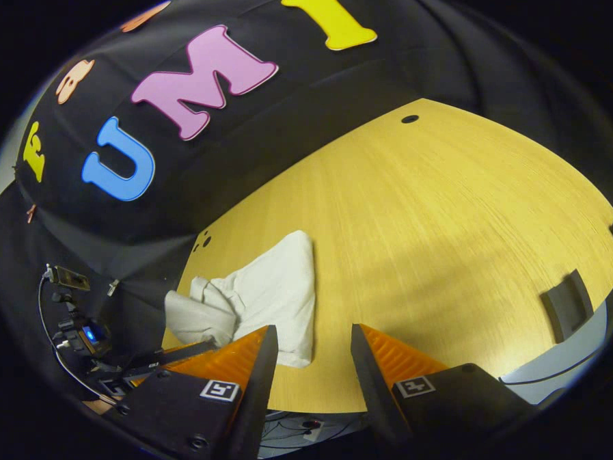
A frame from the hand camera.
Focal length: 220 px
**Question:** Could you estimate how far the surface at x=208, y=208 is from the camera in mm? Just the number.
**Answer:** 796

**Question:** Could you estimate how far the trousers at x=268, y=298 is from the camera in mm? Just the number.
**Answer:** 347

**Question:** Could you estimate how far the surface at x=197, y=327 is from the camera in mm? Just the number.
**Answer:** 319

